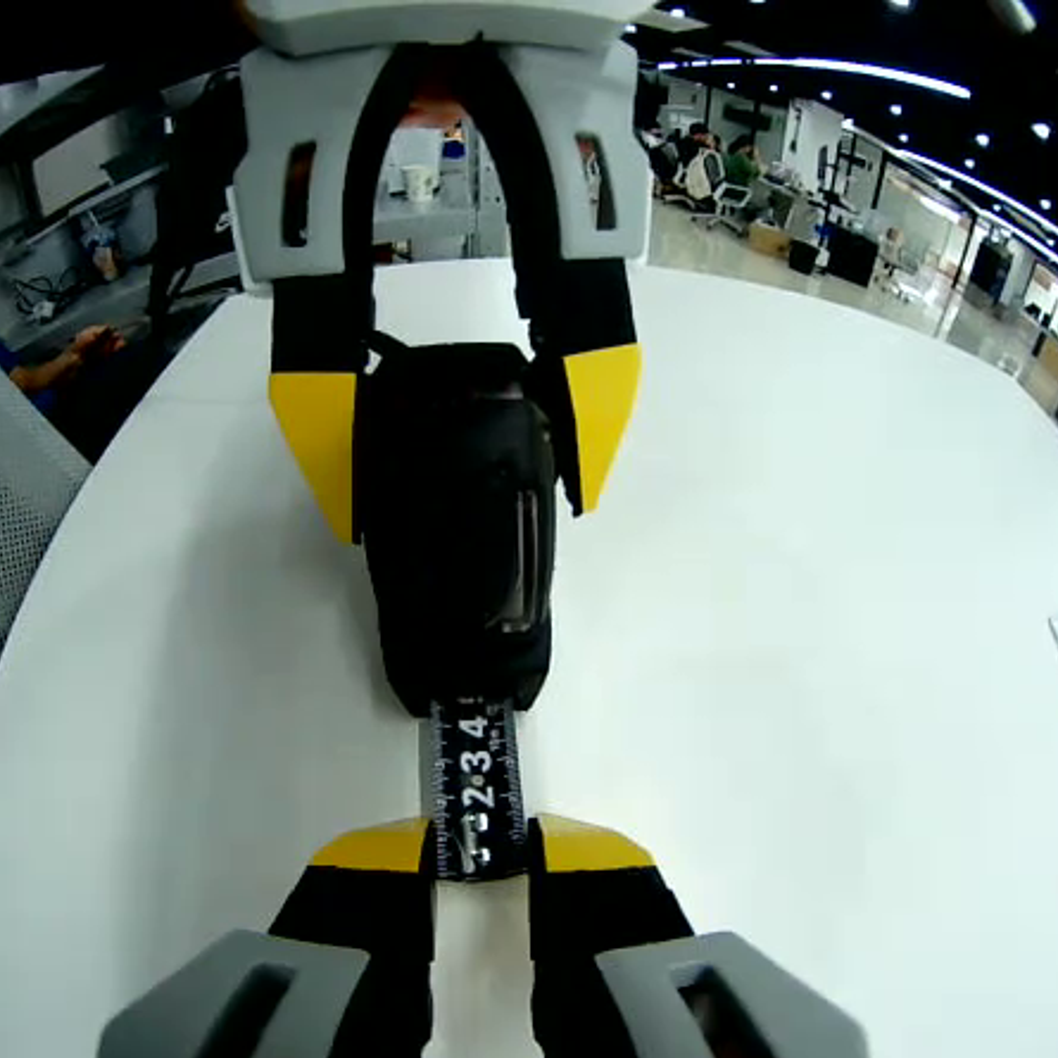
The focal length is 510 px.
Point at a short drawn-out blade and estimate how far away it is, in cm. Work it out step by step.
Position in the image: (471, 776)
Edges: (430, 792), (521, 790)
Size in the image = √((521 - 430)² + (792 - 790)²) = 91 px
True size ≈ 2.4 cm
Depth = focal length × true size / size in the image = 510 × 2.4 / 91 = 13.5 cm
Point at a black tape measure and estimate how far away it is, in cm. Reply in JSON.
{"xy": [452, 512], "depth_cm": 11.2}
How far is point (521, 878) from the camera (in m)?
0.116
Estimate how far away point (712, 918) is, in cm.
10.5
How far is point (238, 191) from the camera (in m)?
0.084
